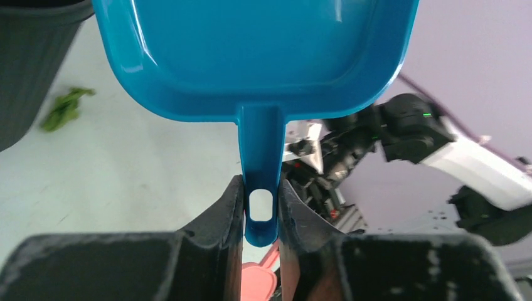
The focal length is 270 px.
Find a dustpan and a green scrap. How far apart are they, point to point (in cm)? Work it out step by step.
Dustpan: pixel (257, 50), depth ≈ 12.0 cm
Green scrap: pixel (64, 106), depth ≈ 42.1 cm
Offset across the image ≈ 31.6 cm
Depth offset = 42.1 - 12.0 = 30.1 cm
Distance = sqrt(offset across the image^2 + depth offset^2) = sqrt(31.6^2 + 30.1^2) = 43.6 cm
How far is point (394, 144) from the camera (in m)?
0.324
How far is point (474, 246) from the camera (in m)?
0.033
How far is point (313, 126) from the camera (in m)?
0.273
